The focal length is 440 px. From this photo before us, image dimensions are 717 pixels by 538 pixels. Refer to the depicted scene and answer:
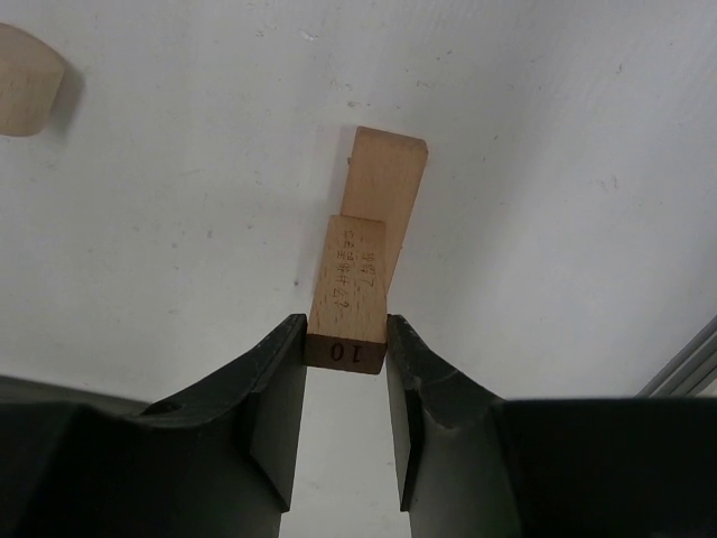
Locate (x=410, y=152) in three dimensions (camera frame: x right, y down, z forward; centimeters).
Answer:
(1.9, -4.8, 17.2)

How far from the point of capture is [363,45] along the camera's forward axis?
0.16 meters

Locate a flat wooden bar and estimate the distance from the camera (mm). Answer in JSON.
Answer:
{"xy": [353, 275], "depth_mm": 150}

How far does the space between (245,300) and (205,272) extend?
0.03 meters

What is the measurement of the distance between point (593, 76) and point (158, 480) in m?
0.19

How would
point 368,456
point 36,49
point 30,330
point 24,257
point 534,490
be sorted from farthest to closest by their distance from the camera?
point 368,456, point 30,330, point 24,257, point 36,49, point 534,490

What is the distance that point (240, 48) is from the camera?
16.5cm

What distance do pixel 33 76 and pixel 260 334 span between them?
0.495 feet

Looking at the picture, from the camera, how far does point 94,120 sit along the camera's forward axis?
0.18 meters

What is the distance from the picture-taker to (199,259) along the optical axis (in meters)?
0.22

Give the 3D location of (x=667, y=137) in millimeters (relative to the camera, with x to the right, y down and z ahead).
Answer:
(126, -57, 179)

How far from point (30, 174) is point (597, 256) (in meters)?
0.27

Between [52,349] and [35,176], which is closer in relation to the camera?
[35,176]

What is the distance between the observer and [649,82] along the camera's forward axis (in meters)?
0.17

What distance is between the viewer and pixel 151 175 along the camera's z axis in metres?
0.20

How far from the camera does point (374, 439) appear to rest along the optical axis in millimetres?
295

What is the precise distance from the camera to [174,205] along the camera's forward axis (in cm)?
20.3

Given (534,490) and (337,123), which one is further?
(337,123)
